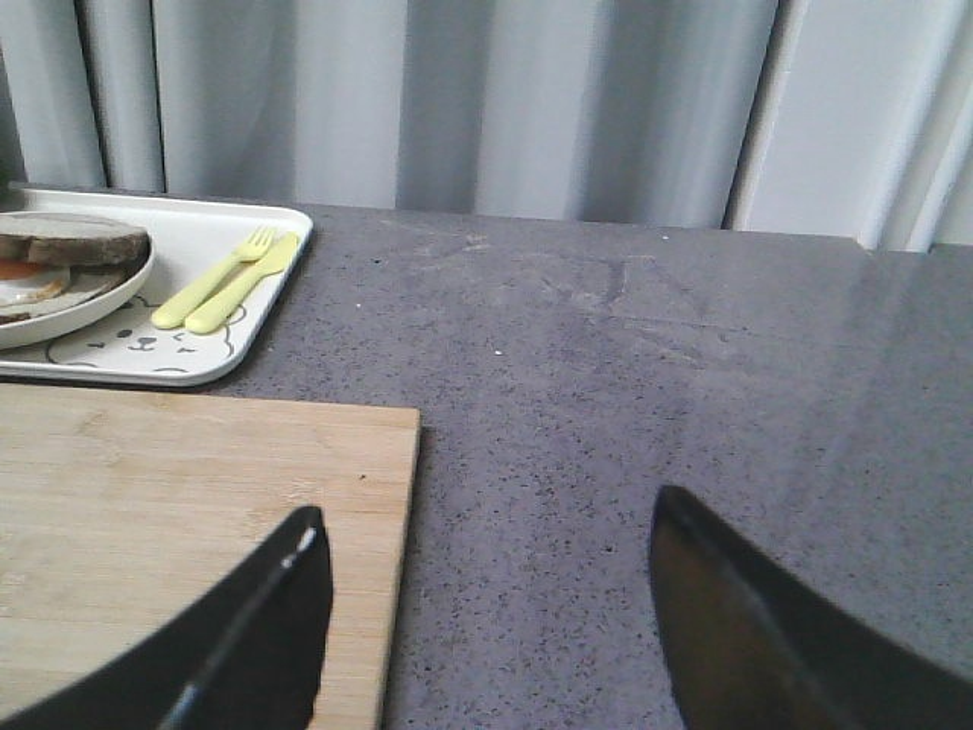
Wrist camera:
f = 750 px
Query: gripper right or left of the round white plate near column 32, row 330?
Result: right
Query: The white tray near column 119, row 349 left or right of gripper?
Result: left
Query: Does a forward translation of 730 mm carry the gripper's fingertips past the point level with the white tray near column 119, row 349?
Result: yes
